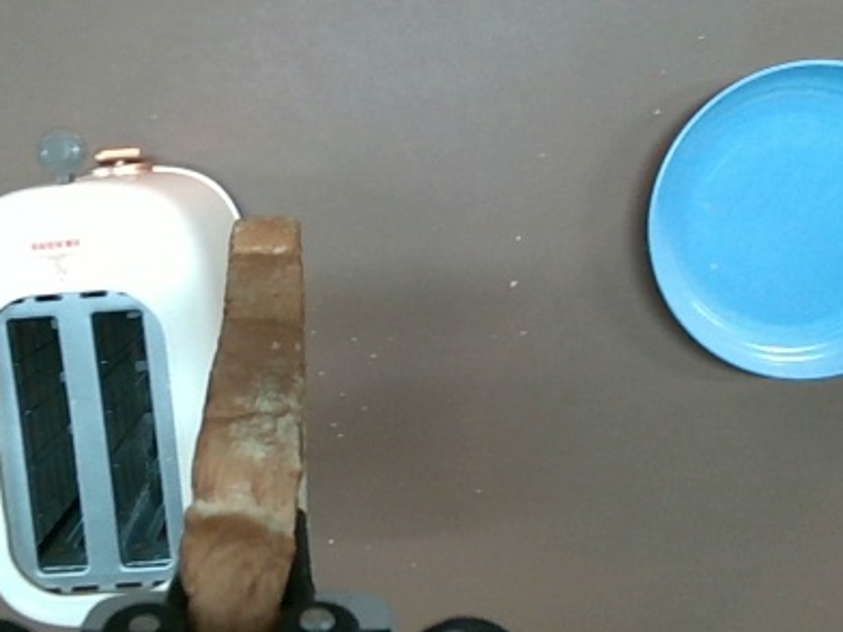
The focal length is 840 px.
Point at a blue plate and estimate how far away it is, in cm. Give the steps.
Location: (813, 194)
Opposite edges: (810, 61), (810, 377)
Span in pixels = 377 - 61 = 316 px
True span ≈ 19.8 cm
Depth = focal length × true span / span in pixels = 840 × 19.8 / 316 = 52.6 cm
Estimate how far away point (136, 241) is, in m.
0.385
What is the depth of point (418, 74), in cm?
53.3
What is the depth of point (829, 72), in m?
0.503
